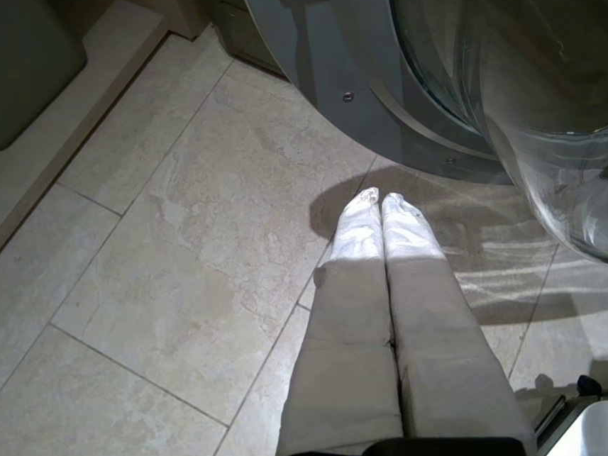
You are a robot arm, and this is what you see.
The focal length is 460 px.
Input: Tell me the distance between the camera and pixel (411, 189).
a: 32.2 inches
b: 3.8 inches
c: 7.8 inches
d: 15.8 inches
Output: a
Input: Check whether the distance from the camera to pixel (581, 293) is below 20 inches.
a: Yes
b: No
Output: b
Input: Estimate the camera's range to pixel (229, 139).
a: 72.3 inches
b: 35.5 inches
c: 17.4 inches
d: 8.5 inches
Output: b
Input: How far into the scene is pixel (328, 48), counting from the camera?
a: 41.6 inches
b: 5.3 inches
c: 20.9 inches
d: 10.5 inches
Output: d
Input: Compute the depth difference, pixel (49, 157) minus pixel (523, 259).
a: 2.3 inches
b: 4.9 inches
Output: b
Input: What's the straight distance from pixel (328, 48) over to pixel (49, 157)?
a: 10.9 inches
b: 50.6 inches
c: 30.4 inches
d: 18.2 inches
Output: c
Input: What is the depth value of pixel (138, 85)?
a: 19.4 inches
b: 38.0 inches
Output: b
